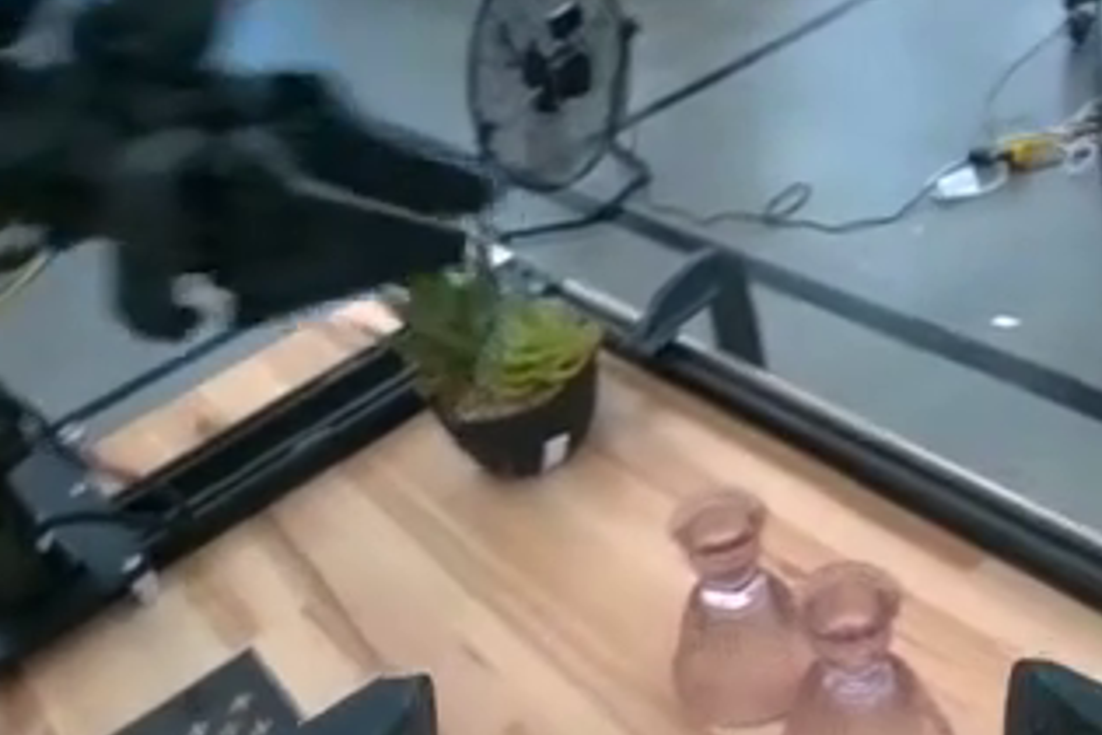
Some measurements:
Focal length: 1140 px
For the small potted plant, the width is 11.6 cm.
